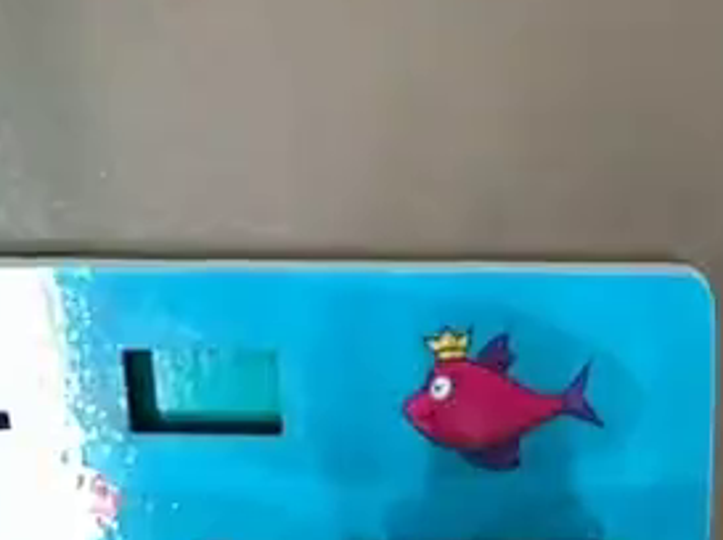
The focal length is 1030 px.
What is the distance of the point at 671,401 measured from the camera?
0.511ft

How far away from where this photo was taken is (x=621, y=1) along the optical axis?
0.146 metres

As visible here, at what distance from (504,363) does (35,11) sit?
0.091m

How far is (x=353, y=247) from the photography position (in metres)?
0.165

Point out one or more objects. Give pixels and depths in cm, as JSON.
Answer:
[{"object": "board", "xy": [631, 477], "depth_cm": 16.0}]

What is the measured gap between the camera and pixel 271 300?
16.8 centimetres

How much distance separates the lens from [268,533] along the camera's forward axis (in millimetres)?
177

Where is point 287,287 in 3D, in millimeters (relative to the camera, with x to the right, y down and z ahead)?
(-11, 3, 167)

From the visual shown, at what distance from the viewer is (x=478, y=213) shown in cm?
15.9

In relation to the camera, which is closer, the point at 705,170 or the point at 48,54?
the point at 705,170

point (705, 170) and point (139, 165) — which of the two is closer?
point (705, 170)

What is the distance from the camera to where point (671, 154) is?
5.89 inches

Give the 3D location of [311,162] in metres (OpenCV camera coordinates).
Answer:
(-0.007, -0.017, 0.163)

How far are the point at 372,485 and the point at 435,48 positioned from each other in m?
0.071

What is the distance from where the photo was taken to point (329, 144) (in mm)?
162

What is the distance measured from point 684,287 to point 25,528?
0.119 metres

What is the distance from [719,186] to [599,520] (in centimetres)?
5.7
